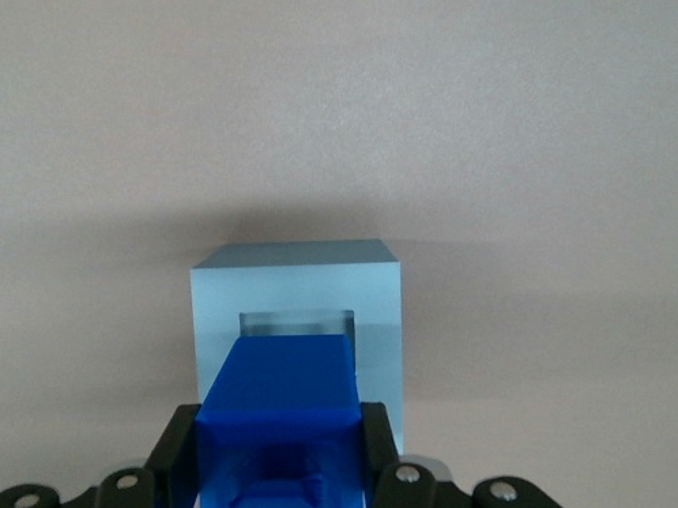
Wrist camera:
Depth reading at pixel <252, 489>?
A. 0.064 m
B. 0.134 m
B.
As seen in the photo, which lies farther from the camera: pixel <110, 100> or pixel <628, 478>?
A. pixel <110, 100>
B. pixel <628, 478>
B.
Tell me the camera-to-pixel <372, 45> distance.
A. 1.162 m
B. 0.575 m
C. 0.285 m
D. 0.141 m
C.
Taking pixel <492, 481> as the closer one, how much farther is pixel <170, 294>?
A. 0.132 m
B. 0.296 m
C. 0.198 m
C.
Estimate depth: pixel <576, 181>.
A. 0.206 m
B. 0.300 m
B.
